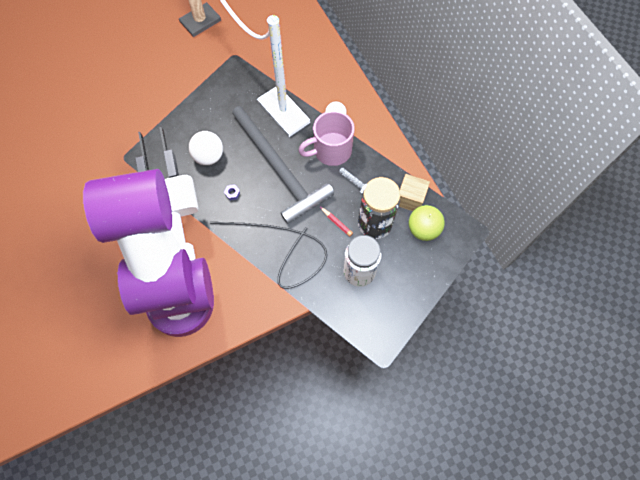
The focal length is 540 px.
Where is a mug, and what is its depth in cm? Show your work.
Pixel: (331, 133)
Edge pixels: (321, 161), (338, 112)
Apparent size = √((338 − 321)² + (161 − 112)²) = 52 px
Physical size ≈ 10.2 cm
Distance from the camera = focal length × physical size / apparent size = 540 × 10.2 / 52 = 105.9 cm
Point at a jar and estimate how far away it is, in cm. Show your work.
Pixel: (378, 207)
Edge pixels: (361, 202), (395, 213)
Apparent size = √((395 − 361)² + (213 − 202)²) = 36 px
Physical size ≈ 6.1 cm
Distance from the camera = focal length × physical size / apparent size = 540 × 6.1 / 36 = 91.5 cm
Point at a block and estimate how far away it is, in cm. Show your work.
Pixel: (412, 192)
Edge pixels: (407, 209), (417, 178)
Apparent size = √((417 − 407)² + (209 − 178)²) = 33 px
Physical size ≈ 6.4 cm
Distance from the camera = focal length × physical size / apparent size = 540 × 6.4 / 33 = 104.7 cm
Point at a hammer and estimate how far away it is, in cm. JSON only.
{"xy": [283, 172], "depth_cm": 107.4}
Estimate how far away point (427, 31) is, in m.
1.49
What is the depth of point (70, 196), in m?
1.08
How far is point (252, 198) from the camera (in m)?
1.08
